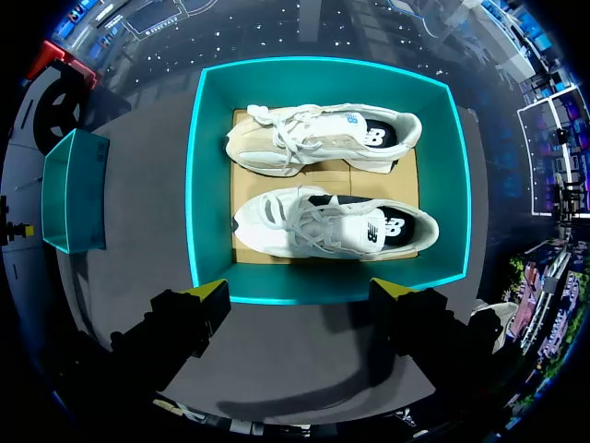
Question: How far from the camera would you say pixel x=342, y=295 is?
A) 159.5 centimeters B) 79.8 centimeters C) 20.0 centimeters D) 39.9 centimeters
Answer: C

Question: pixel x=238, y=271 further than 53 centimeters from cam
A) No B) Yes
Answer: A

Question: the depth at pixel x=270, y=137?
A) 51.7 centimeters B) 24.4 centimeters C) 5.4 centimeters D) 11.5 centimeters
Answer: B

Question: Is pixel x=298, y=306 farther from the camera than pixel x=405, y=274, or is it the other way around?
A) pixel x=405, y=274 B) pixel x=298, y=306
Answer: B

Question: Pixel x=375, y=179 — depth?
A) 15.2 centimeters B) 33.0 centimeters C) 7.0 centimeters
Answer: B

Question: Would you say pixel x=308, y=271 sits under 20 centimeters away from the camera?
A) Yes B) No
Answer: B

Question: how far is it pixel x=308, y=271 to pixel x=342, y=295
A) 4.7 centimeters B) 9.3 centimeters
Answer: B

